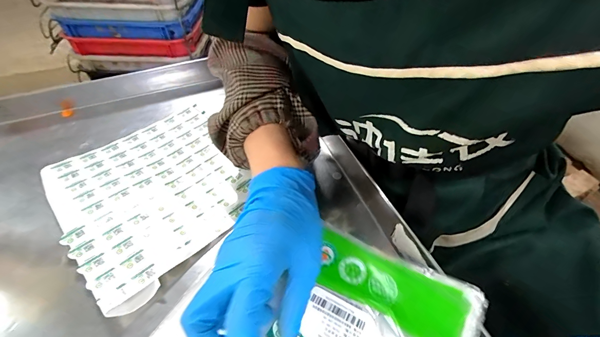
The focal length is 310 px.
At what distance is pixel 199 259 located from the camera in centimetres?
31.0

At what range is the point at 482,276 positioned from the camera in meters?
0.37

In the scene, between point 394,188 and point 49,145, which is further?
point 49,145

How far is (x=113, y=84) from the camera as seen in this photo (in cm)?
46.5

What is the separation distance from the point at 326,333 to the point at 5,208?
15.06 inches

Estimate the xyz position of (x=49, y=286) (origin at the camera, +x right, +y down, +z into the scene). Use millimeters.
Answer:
(-235, 111, 296)

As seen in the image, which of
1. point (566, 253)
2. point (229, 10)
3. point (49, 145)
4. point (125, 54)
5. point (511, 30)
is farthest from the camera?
point (125, 54)

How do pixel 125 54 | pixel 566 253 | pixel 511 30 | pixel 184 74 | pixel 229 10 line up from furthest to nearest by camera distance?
pixel 125 54, pixel 184 74, pixel 566 253, pixel 229 10, pixel 511 30

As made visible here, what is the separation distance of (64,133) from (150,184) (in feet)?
0.61

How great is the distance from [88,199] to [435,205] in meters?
0.37

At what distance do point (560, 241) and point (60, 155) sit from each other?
0.61m

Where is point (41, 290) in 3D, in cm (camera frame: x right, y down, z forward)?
(-24.1, 11.4, 29.3)

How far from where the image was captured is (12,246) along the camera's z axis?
1.074ft

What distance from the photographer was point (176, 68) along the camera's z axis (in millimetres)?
479

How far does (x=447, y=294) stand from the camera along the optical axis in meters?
0.26

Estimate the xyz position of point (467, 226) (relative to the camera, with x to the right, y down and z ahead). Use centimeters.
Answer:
(18.9, 6.5, 35.6)

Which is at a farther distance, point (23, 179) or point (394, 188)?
point (23, 179)

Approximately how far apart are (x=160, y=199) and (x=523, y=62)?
0.34 meters

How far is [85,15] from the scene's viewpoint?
1779mm

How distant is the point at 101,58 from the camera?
1590 millimetres

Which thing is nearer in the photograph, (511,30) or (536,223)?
(511,30)

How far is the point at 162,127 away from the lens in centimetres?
43.7

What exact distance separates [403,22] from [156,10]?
152.6 cm
